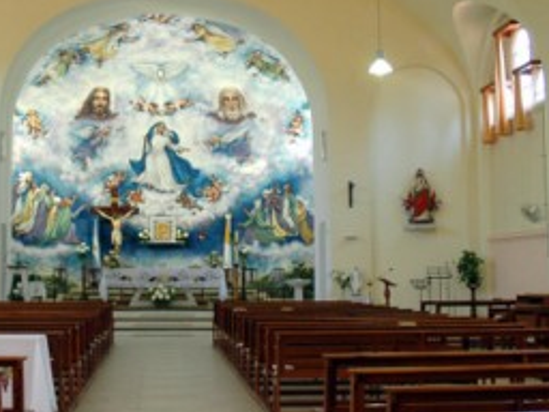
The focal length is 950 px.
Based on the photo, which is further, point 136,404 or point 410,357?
point 136,404

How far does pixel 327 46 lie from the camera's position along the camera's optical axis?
18.3 m

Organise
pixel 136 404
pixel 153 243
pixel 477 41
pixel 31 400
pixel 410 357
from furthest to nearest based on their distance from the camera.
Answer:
1. pixel 153 243
2. pixel 477 41
3. pixel 136 404
4. pixel 31 400
5. pixel 410 357

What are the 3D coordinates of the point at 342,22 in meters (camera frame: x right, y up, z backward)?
(1.28, 3.52, -18.34)

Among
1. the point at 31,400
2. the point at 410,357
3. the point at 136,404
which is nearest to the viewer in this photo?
the point at 410,357

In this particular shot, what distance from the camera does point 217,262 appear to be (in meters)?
21.4

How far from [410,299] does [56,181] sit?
8515 millimetres

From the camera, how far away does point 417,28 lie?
1847cm

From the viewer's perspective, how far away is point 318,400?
330 inches

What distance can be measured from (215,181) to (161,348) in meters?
9.06

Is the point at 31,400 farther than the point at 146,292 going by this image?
No

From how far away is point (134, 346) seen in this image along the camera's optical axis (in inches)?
539

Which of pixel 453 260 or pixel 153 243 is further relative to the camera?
pixel 153 243

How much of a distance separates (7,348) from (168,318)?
454 inches

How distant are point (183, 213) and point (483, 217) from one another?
275 inches

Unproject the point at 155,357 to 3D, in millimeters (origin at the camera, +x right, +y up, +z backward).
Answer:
(-1521, -1925, -12072)

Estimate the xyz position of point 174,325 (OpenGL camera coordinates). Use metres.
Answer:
(-1.81, -2.15, -17.12)

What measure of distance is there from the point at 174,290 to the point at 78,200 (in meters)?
3.24

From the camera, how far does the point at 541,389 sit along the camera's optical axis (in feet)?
12.8

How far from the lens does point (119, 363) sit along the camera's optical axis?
36.9ft

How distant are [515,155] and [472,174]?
1.53 m

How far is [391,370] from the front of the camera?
4.28 metres

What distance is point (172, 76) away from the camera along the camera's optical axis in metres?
22.2
